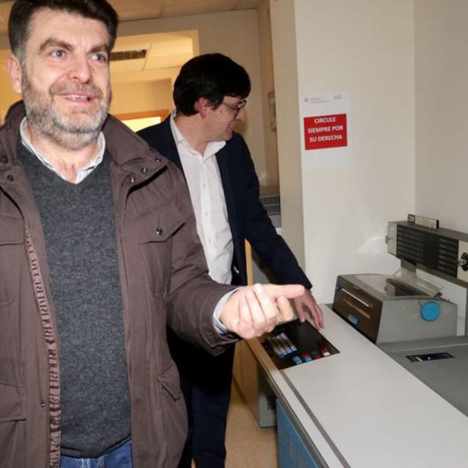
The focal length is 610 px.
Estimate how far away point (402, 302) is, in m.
1.93
